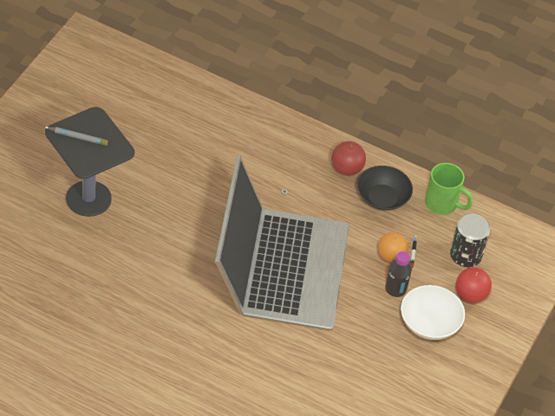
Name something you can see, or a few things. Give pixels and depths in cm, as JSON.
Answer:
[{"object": "marker", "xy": [79, 135], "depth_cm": 415.7}]

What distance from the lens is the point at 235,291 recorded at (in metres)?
4.105

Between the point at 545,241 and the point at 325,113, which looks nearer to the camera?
the point at 545,241

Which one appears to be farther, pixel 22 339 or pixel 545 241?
pixel 545 241

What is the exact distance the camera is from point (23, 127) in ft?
14.563

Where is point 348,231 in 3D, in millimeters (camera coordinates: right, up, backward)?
(160, -54, -4316)

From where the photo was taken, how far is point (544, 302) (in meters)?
4.253

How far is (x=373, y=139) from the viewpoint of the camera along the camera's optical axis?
5.412m

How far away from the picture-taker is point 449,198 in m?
4.341

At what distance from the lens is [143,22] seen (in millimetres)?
5618

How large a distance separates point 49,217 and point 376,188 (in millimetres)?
755

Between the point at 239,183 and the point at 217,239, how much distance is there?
16.7cm

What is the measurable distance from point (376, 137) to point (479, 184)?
322 millimetres

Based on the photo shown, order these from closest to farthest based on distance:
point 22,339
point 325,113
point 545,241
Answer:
point 22,339 < point 545,241 < point 325,113

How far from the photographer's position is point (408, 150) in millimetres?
5397

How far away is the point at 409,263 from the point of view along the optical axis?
13.672ft

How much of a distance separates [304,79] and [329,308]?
148.1cm

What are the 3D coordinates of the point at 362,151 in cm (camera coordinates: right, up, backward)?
(19.7, 13.1, -440.1)
